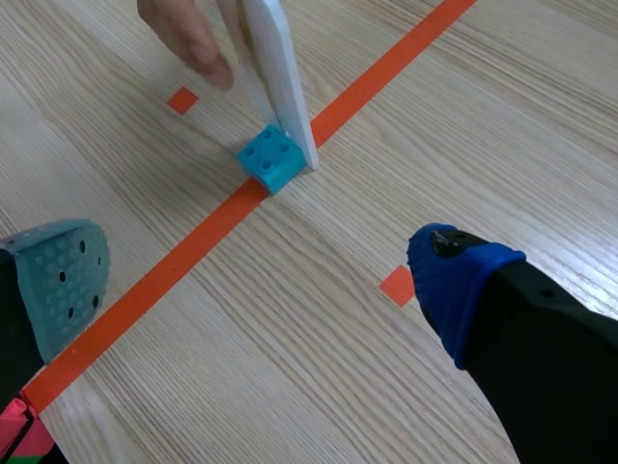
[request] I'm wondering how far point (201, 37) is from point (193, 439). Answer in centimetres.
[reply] 22.2
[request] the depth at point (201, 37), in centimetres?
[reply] 22.8
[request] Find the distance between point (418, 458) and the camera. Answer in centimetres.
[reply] 24.1
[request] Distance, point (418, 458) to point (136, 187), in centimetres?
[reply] 25.6
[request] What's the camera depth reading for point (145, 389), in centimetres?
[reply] 27.1
